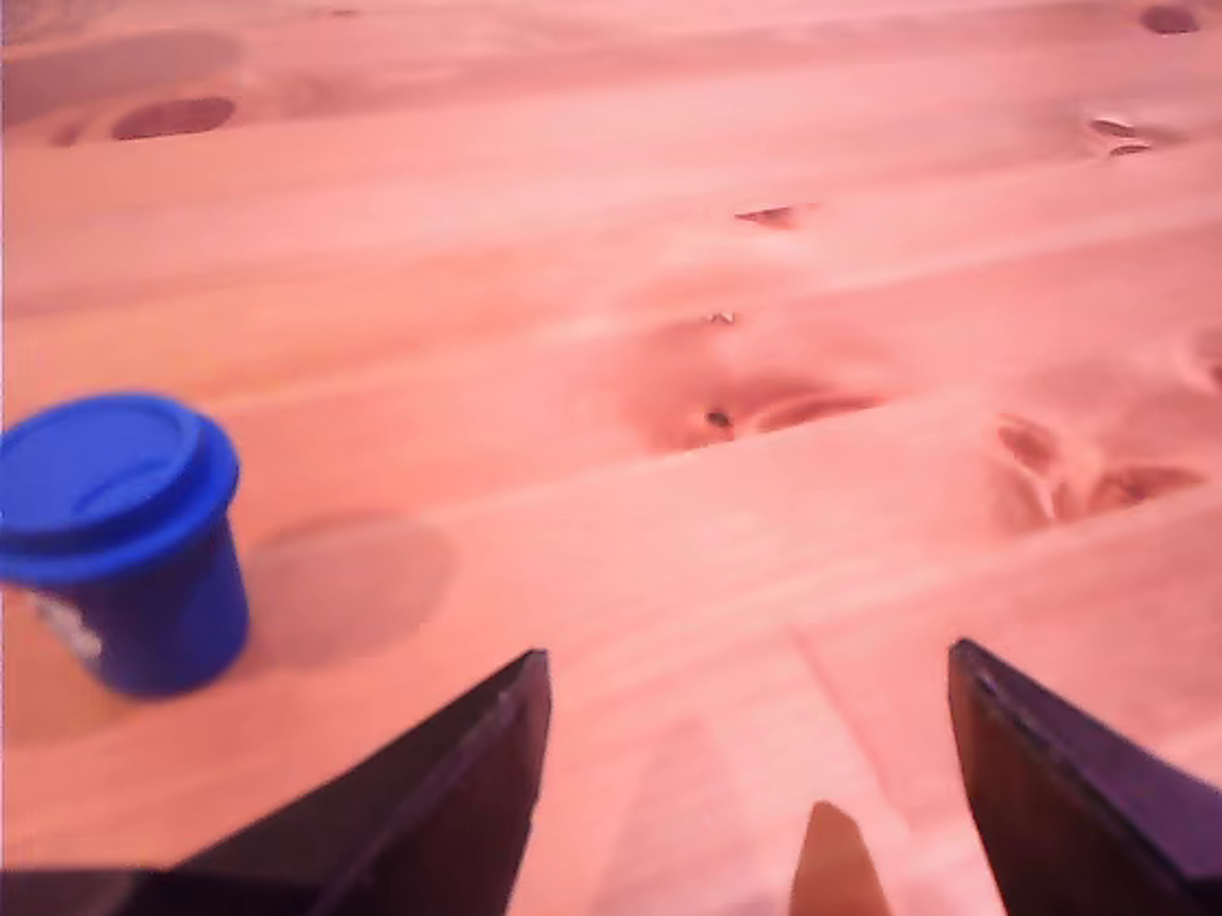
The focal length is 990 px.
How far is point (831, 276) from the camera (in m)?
0.265
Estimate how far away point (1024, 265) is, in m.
0.275
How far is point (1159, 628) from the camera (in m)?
0.180
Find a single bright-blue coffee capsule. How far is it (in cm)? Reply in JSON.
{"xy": [121, 538], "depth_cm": 13.1}
